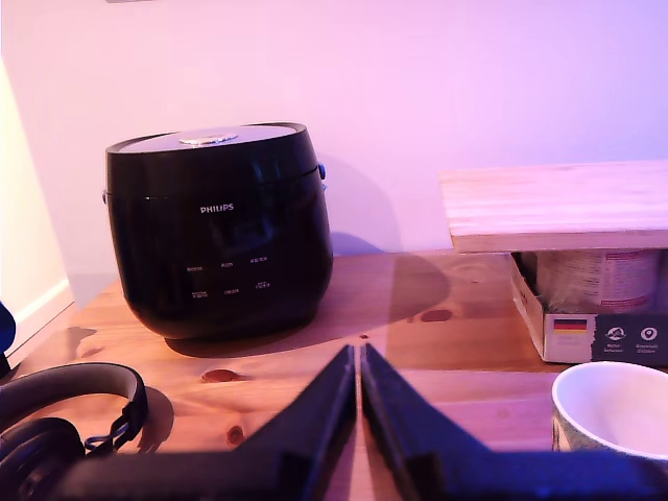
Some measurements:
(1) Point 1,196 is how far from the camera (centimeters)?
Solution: Approximately 63.3 cm
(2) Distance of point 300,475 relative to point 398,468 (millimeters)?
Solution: Approximately 21 mm
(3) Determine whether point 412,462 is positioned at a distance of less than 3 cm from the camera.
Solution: No
